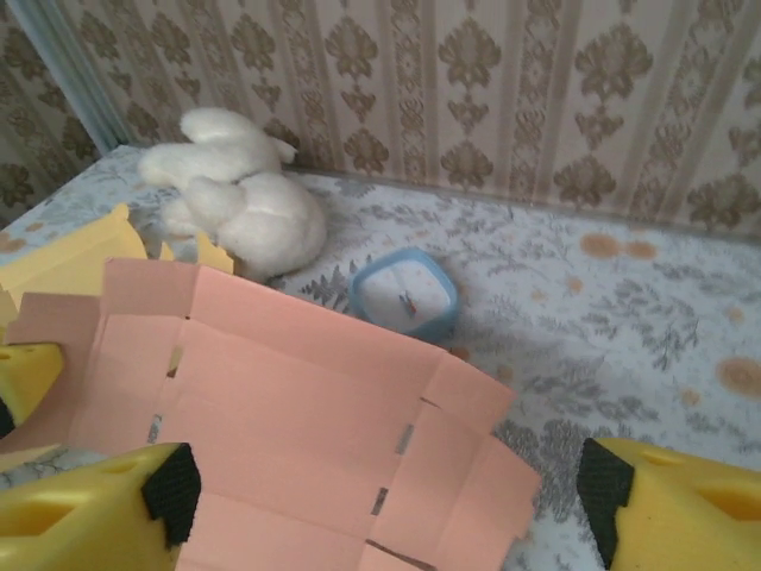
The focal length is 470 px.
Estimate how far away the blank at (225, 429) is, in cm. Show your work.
Physical size: about 26.4 cm
Edges: (64, 372), (521, 535)
Size in pixels = sqrt((521 - 64)^2 + (535 - 372)^2) = 485 px
Depth = focal length * physical size / size in pixels = 470 * 26.4 / 485 = 25.6 cm
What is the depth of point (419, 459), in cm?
27.6
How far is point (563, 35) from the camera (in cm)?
44.2
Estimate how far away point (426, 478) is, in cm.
27.7
